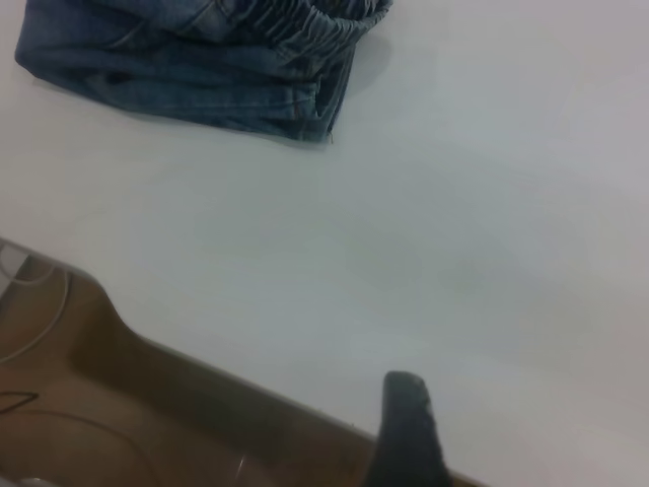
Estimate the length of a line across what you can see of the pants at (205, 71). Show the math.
Actual span ~ 25.2 cm
Edges: (28, 71), (350, 71)
Span in pixels = 350 - 28 = 322 px
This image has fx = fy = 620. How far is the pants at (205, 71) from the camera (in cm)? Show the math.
Distance = focal length * actual span / span in pixels = 620 * 25.2 / 322 = 48.5 cm
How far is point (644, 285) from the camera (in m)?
0.412
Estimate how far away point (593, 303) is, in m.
0.408
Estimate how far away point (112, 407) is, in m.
1.187
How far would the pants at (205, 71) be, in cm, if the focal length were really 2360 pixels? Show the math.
Distance = focal length * actual span / span in pixels = 2360 * 25.2 / 322 = 184.7 cm
